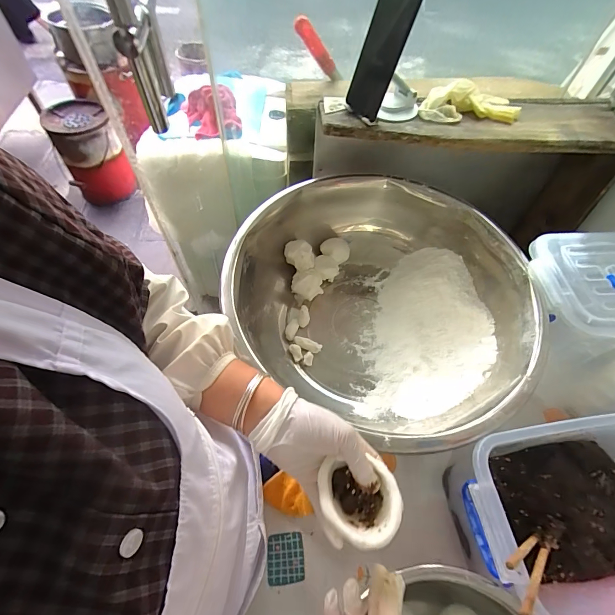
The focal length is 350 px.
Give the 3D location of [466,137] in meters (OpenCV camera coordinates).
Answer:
(0.266, -0.285, 0.578)

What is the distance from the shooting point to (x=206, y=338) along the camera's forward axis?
0.33 metres

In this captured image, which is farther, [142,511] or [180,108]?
[180,108]

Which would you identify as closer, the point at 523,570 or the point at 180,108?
the point at 523,570

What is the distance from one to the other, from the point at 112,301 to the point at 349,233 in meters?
0.52

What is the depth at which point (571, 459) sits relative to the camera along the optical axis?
1.621ft

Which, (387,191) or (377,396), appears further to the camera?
(387,191)

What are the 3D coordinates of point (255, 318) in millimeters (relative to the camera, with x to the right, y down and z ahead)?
(-90, 20, 601)

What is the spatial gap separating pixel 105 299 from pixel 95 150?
1.72m

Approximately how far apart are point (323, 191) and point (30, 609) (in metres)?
0.64

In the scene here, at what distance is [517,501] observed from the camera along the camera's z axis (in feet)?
1.64

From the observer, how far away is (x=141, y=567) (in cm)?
16.8

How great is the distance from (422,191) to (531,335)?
0.32 metres

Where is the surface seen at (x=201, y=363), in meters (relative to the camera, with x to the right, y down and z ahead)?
(-0.097, 0.052, 0.318)

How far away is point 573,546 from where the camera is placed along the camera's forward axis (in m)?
0.45

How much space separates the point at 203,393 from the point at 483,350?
0.48 meters

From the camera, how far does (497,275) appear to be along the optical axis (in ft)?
2.05

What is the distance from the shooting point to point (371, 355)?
63.2 centimetres

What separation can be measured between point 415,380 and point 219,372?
38.8cm

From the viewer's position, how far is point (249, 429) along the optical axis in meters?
0.32

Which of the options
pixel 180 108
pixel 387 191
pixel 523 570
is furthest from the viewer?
pixel 180 108

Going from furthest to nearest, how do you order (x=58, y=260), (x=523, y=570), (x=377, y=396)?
(x=377, y=396) > (x=523, y=570) > (x=58, y=260)

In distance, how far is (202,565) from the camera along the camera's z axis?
8.58 inches
